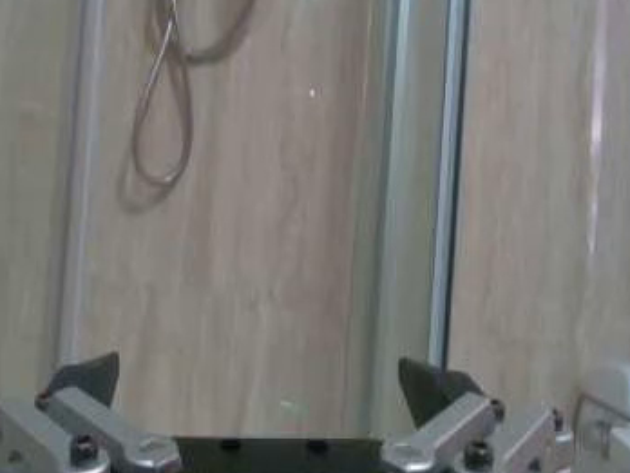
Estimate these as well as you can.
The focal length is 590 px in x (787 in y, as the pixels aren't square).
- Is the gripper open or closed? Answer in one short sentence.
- The gripper is open.
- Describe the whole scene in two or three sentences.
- The view is mostly of a pale brown surface with a wood-like or stone-like grain, crossed by long silvery strips. A thin metallic hose or cable shows near the top left. Grey and black parts of a gripper run along the bottom edge.
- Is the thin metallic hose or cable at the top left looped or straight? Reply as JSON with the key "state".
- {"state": "looped"}
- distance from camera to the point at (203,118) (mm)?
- 1047 millimeters
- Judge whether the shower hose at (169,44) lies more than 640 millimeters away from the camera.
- yes
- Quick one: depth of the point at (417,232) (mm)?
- 771 millimeters
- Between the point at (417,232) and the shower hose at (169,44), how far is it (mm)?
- 543 millimeters
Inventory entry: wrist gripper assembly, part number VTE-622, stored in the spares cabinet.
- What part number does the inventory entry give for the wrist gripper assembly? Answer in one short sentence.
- The part number is VTE-622.
